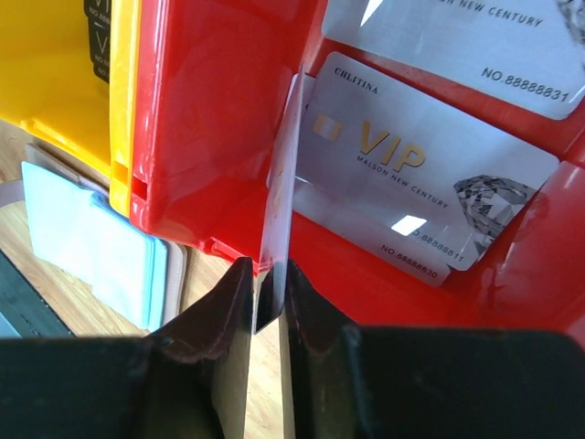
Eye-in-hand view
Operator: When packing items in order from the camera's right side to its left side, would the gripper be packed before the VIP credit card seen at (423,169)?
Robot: no
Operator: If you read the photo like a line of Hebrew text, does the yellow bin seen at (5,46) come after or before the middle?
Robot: after
